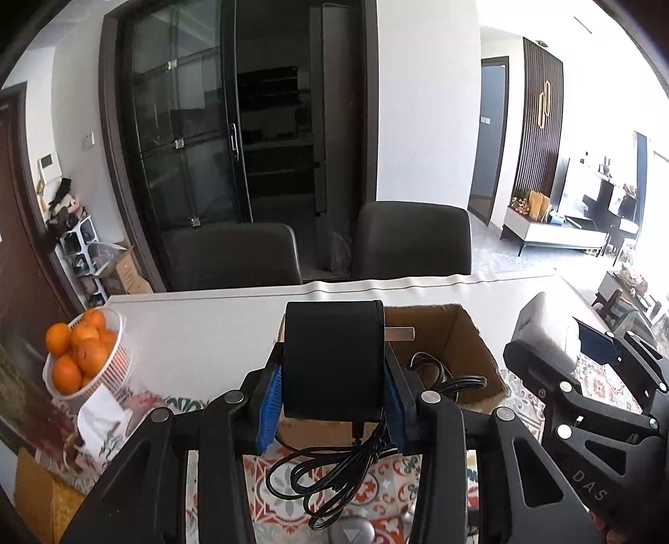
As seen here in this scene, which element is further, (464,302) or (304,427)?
(464,302)

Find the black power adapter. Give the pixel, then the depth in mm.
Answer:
[333, 356], 102 mm

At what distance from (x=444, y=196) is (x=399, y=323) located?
1321 mm

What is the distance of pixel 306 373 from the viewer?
0.330ft

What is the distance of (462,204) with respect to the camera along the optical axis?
1398mm

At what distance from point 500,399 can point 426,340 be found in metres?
0.156

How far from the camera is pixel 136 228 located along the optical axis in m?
1.306

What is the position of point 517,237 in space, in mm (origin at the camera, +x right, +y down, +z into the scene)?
(1981, -503, 2189)

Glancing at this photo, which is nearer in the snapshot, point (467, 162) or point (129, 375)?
point (129, 375)

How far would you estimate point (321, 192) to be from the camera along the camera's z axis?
5.054 feet

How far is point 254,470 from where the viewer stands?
27.7 cm

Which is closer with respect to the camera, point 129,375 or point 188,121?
point 129,375

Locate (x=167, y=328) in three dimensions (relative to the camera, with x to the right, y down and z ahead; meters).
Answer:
(-0.373, 0.099, 0.491)

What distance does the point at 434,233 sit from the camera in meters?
0.748

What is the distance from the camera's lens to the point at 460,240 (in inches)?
29.37

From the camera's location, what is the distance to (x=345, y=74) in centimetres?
107.5

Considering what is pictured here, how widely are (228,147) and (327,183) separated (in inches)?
25.04

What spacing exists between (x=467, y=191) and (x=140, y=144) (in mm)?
2027
